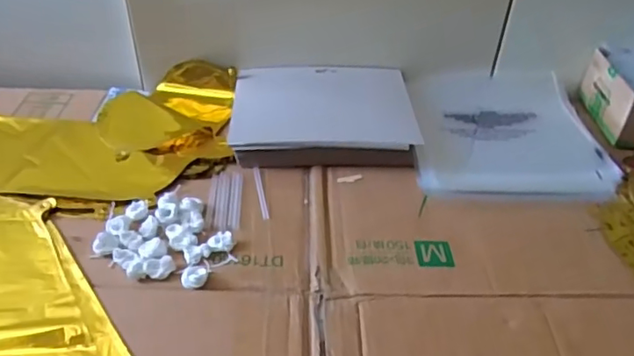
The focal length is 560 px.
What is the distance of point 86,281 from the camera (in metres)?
0.483

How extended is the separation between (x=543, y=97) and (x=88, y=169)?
0.561 metres

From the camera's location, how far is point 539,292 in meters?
0.496

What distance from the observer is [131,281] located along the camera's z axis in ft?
1.598

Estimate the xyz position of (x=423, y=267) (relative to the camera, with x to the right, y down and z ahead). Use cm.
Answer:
(9.7, 8.1, 51.4)

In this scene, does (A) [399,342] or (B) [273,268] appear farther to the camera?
(B) [273,268]

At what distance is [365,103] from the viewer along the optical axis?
0.676 meters

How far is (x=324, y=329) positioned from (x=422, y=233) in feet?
0.488

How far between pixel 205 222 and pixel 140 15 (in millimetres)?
320

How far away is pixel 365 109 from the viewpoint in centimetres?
66.9

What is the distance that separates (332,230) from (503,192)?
0.633 feet

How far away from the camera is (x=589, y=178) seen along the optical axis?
0.612 meters

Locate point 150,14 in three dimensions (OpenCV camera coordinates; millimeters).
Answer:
(-212, -208, 717)

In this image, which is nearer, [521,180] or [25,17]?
[521,180]

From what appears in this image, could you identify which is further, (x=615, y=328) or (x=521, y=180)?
(x=521, y=180)

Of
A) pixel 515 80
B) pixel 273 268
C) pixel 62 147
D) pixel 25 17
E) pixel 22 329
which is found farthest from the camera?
pixel 25 17

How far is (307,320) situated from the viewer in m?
0.464

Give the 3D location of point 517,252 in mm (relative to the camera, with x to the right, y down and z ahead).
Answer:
(191, 72, 537)

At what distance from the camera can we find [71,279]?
482 mm

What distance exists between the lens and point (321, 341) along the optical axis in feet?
1.477

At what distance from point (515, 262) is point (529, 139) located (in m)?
0.196

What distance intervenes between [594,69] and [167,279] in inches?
22.95

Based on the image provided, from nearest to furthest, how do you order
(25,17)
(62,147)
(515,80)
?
(62,147) → (515,80) → (25,17)
